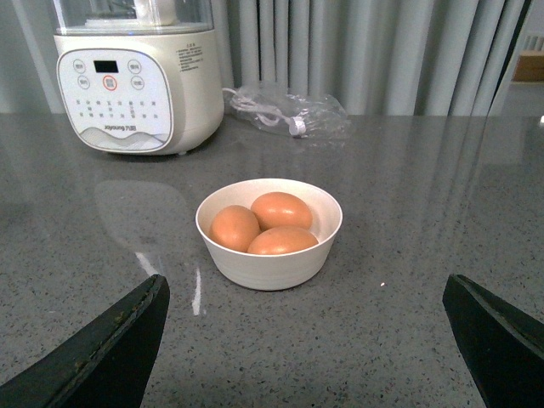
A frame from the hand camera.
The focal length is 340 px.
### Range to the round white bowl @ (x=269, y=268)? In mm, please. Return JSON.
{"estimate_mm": 238}

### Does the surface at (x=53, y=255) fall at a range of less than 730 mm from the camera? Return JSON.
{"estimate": true}

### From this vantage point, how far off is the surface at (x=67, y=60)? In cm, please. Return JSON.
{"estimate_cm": 42.1}

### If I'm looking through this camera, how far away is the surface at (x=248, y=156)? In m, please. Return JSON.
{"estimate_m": 0.510}

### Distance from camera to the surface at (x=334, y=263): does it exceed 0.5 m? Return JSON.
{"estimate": false}

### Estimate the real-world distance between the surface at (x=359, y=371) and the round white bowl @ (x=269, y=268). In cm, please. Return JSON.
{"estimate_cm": 8.6}

